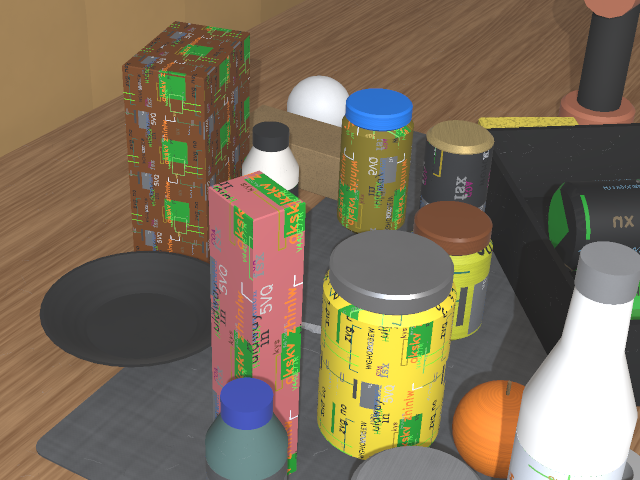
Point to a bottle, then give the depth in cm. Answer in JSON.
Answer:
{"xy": [584, 379], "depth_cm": 53.8}

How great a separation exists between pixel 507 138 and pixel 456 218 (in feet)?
0.675

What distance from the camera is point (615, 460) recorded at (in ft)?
1.829

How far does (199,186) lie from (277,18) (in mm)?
594

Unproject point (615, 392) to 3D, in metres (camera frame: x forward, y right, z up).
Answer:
(0.542, 0.149, -0.077)

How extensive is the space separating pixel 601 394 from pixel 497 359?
11.00 inches

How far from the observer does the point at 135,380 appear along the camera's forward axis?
78.2 cm

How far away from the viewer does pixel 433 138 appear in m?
0.834

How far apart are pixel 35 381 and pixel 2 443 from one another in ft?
0.214

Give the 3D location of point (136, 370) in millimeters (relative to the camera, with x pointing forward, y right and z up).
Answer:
(791, -135, -96)

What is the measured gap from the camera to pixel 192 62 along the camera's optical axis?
0.837 metres

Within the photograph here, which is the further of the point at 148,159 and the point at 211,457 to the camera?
the point at 148,159

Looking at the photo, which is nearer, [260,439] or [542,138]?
[260,439]

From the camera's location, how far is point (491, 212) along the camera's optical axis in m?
0.945

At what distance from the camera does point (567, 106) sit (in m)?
1.130

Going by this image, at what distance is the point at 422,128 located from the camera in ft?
3.771

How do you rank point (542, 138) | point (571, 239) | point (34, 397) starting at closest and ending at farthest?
point (34, 397)
point (571, 239)
point (542, 138)

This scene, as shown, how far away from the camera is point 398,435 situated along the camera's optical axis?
70.2 cm
